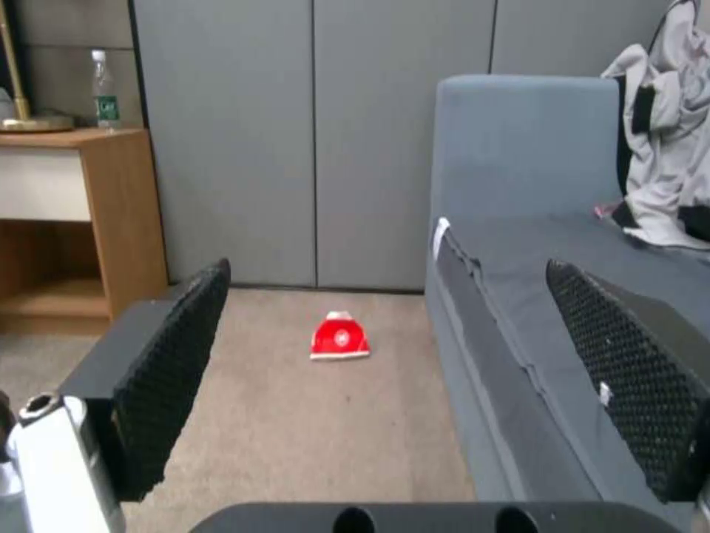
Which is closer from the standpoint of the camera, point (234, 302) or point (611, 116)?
point (611, 116)

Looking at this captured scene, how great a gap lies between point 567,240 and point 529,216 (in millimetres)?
209

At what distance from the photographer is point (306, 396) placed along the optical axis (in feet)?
2.902

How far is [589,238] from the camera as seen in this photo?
2.713 feet

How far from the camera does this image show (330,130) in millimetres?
1210

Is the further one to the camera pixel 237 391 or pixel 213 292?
pixel 237 391

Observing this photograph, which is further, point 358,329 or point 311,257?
point 311,257

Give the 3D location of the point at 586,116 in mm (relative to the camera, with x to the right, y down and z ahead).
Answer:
(661, -315, 1010)

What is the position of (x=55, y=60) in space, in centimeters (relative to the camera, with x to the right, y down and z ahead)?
(-95.1, -49.3, 115.9)

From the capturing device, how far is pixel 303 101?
118.7 cm

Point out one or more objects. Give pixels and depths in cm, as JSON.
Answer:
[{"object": "red-and-white carton", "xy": [341, 337], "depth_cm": 104.3}]

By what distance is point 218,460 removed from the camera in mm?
727

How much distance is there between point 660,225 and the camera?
2.686 feet

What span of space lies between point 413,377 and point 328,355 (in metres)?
0.241

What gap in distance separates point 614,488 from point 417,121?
1.017 metres

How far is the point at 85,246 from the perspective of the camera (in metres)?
1.293

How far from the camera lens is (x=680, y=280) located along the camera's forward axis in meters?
0.635

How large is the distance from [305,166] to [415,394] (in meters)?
0.682
